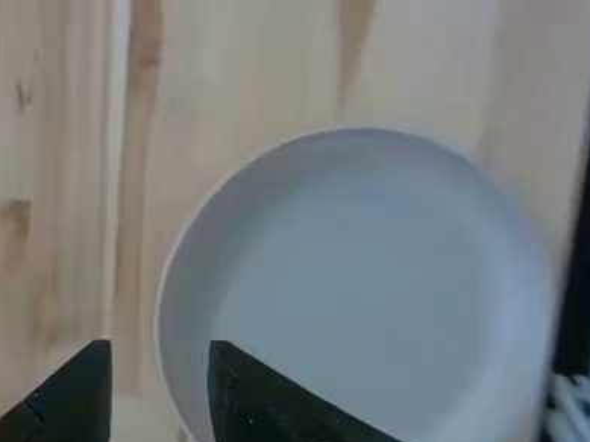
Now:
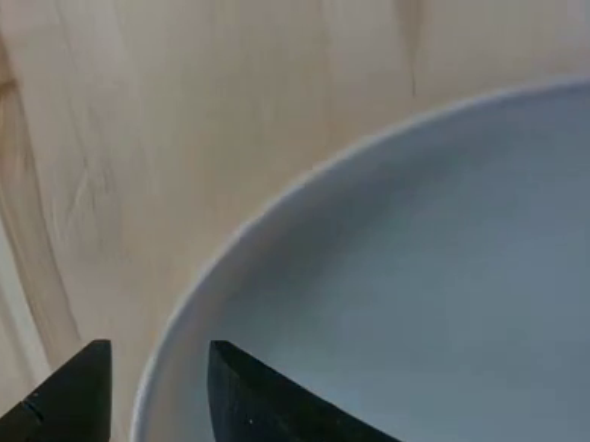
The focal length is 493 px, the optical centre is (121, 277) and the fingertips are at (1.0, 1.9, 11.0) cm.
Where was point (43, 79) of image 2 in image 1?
[173, 66]
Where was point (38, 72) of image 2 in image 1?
[172, 62]
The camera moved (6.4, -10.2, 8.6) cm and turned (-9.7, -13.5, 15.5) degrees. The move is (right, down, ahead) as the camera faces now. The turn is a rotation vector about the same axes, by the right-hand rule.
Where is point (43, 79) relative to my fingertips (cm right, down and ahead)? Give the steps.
Same point in image 1: (173, 66)
Lens distortion: small
Without the rotation = (173, 66) rotated by (9.7, 13.5, -15.5) degrees = (225, -77)
Shift in x = 225 - 43 = 182 px
Pixels from centre = 225 - 121 = 104 px
Depth = (focal length × move right - pixels from centre × move ahead) / shift = (493 × 6.4 - 104 × 8.6) / 182 = (3155.2 - 894.4) / 182 = 2260.8 / 182 = 12.4 cm
Right of the camera = (x - centre x) × depth / focal length = (43 - 121) × 12.4 / 493 = -2.0 cm
Down from the camera = (y - centre y) × depth / focal length = (79 - 277) × 12.4 / 493 = -5.0 cm
Offset = (right, down, depth) - fingertips = (-2.0, -5.0, 12.4) - (1.0, 1.9, 11.0) = (-3.0, -6.9, 1.4) cm
Between the fingers? no
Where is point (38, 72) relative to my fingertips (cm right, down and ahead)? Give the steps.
Same point in image 1: (172, 62)
Lens distortion: small
Without the rotation = (172, 62) rotated by (9.7, 13.5, -15.5) degrees = (223, -82)
Shift in x = 223 - 38 = 185 px
Pixels from centre = 223 - 121 = 102 px
Depth = (focal length × move right - pixels from centre × move ahead) / shift = (493 × 6.4 - 102 × 8.6) / 185 = (3155.2 - 877.2) / 185 = 2278 / 185 = 12.3 cm
Right of the camera = (x - centre x) × depth / focal length = (38 - 121) × 12.3 / 493 = -2.1 cm
Down from the camera = (y - centre y) × depth / focal length = (72 - 277) × 12.3 / 493 = -5.1 cm
Offset = (right, down, depth) - fingertips = (-2.1, -5.1, 12.3) - (1.0, 1.9, 11.0) = (-3.1, -7.0, 1.3) cm
Between the fingers? no
